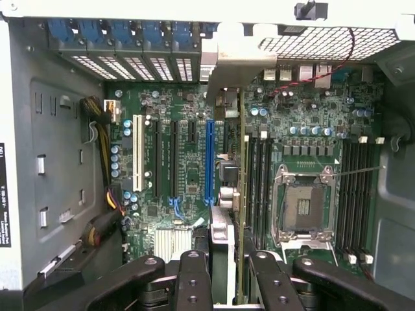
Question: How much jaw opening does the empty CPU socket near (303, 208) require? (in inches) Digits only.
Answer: 1.9

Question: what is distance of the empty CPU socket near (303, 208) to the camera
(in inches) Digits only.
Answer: 12.2

